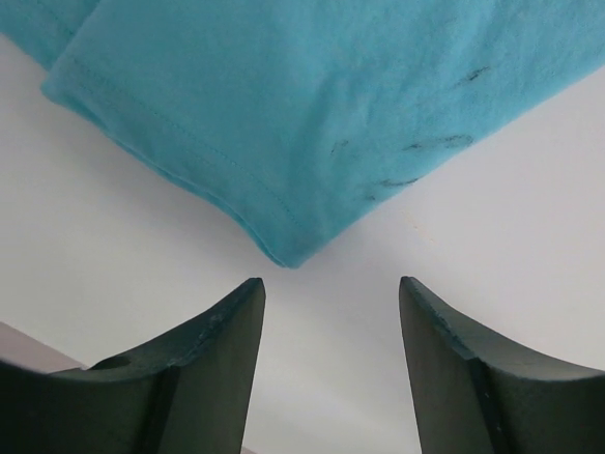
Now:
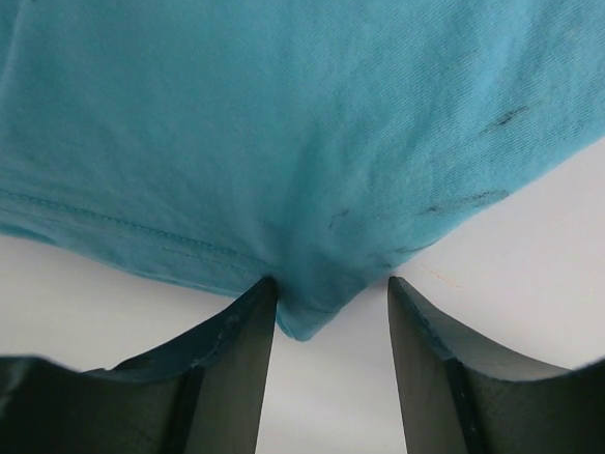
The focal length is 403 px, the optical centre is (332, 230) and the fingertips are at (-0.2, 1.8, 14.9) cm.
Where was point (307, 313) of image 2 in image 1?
[300, 236]
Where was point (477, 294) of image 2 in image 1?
[445, 250]
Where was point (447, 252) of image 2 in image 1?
[423, 201]
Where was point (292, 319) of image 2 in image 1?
[286, 243]
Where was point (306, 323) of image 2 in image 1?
[298, 248]
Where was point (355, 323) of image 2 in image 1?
[341, 263]
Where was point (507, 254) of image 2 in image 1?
[471, 209]
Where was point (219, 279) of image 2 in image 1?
[227, 192]
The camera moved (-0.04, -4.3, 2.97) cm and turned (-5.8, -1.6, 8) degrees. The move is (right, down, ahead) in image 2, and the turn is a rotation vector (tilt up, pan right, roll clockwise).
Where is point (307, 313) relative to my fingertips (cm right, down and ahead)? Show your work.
In image 1: (300, 236)
Lens distortion: small
Corrected for the turn = (300, 236) rotated by (5.8, 1.6, -8) degrees = (309, 199)
Parallax in y = 199 − 313 = -114 px
Pixels from centre = 199 − 230 = -31 px
Depth = (focal length × move down − pixels from centre × move ahead) / parallax = (403 × (-4.3) − (-31) × 2.97) / (-114) = (-1732.9 − (-92.07)) / (-114) = -1640.83 / (-114) = 14.4 cm
Right of the camera = (x − centre x) × depth / focal length = (307 − 332) × 14.4 / 403 = -0.9 cm
Down from the camera = (y − centre y) × depth / focal length = (313 − 230) × 14.4 / 403 = 3.0 cm
Offset = (right, down, depth) − fingertips = (-0.9, 3.0, 14.4) − (-0.2, 1.8, 14.9) = (-0.7, 1.2, -0.5) cm
Between the fingers? yes
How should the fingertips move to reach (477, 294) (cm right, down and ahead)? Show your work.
In image 1: (445, 250)
Lens distortion: small
Corrected for the turn = (445, 250) rotated by (5.8, 1.6, -8) degrees = (456, 192)
Parallax in y = 192 − 294 = -102 px
Pixels from centre = 192 − 230 = -38 px
Depth = (focal length × move down − pixels from centre × move ahead) / parallax = (403 × (-4.3) − (-38) × 2.97) / (-102) = (-1732.9 − (-112.86)) / (-102) = -1620.04 / (-102) = 15.9 cm
Right of the camera = (x − centre x) × depth / focal length = (477 − 332) × 15.9 / 403 = 5.7 cm
Down from the camera = (y − centre y) × depth / focal length = (294 − 230) × 15.9 / 403 = 2.5 cm
Offset = (right, down, depth) − fingertips = (5.7, 2.5, 15.9) − (-0.2, 1.8, 14.9) = (5.9, 0.7, 1.0) cm
Between the fingers? no
